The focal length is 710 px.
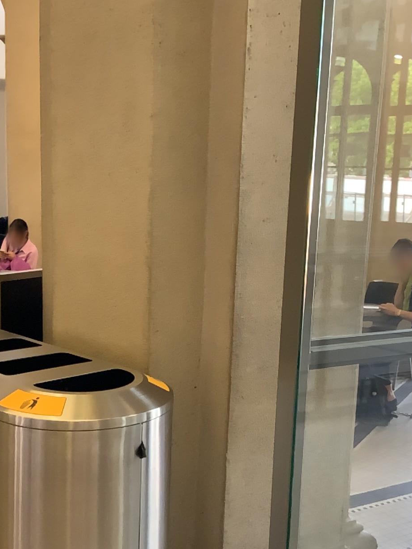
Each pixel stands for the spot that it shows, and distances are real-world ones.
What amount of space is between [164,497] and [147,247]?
87 cm

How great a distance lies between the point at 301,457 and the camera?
2317 millimetres

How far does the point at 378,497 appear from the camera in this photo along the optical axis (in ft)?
12.0

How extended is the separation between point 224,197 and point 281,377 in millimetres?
674

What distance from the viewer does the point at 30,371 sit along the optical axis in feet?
6.81

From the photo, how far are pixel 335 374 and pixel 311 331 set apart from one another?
25 cm

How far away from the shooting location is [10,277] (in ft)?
9.81

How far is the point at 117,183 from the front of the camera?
2.36 m

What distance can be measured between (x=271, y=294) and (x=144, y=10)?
94cm

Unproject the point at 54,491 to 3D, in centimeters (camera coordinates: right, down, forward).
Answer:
(-38, 54, 176)

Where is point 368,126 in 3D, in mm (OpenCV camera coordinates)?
(556, -502, 2476)

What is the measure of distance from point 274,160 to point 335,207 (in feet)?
1.04

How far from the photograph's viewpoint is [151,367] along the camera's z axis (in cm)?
232

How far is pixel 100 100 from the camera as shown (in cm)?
239

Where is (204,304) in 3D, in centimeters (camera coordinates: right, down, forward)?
(0, 10, 233)

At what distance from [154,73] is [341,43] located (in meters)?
0.60

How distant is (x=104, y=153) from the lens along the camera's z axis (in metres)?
2.39

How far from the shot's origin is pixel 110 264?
2405mm
